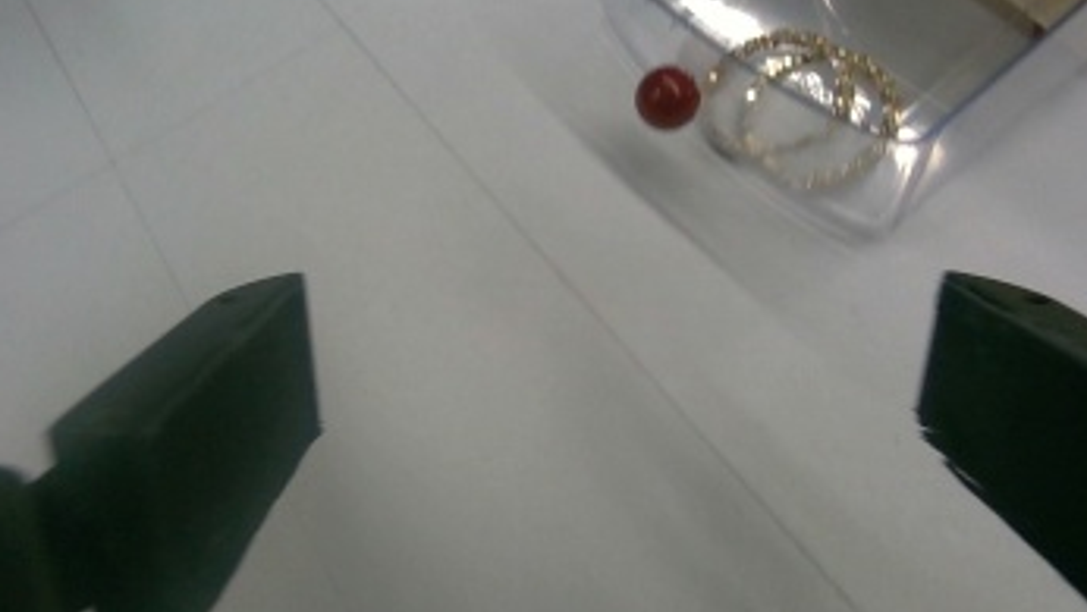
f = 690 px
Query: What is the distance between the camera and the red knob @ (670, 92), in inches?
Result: 6.9 in.
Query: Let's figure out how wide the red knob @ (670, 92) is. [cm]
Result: 1.6 cm.
